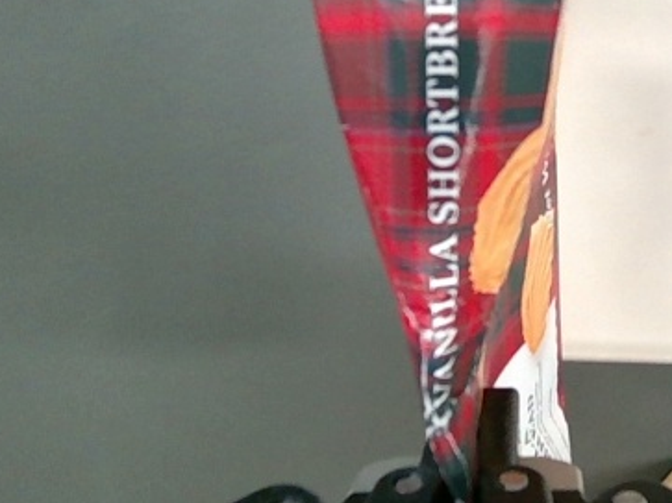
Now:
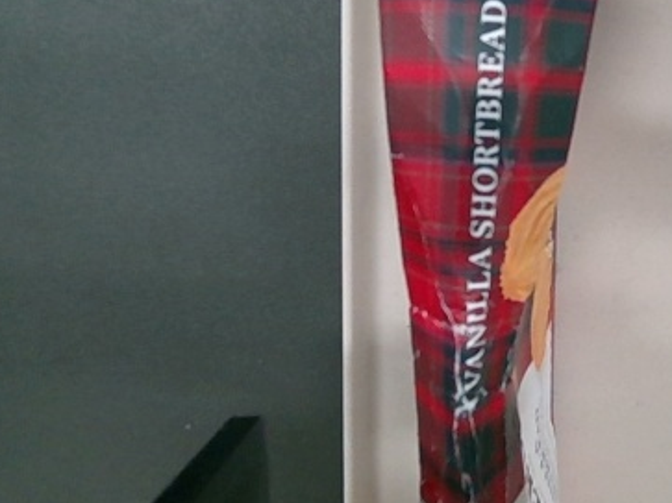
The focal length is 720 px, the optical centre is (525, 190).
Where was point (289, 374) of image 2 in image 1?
hidden
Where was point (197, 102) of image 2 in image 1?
hidden
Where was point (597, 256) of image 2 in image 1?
[666, 128]
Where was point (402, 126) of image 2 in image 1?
moved
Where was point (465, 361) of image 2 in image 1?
moved
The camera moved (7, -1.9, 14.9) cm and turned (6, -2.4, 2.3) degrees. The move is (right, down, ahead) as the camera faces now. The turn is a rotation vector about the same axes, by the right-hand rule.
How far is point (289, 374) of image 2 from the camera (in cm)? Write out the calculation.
In image 1: hidden, so can't triangulate
Depth by eye ≈ 24.4 cm
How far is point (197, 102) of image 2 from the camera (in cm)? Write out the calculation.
In image 1: hidden, so can't triangulate
Depth by eye ≈ 22.2 cm
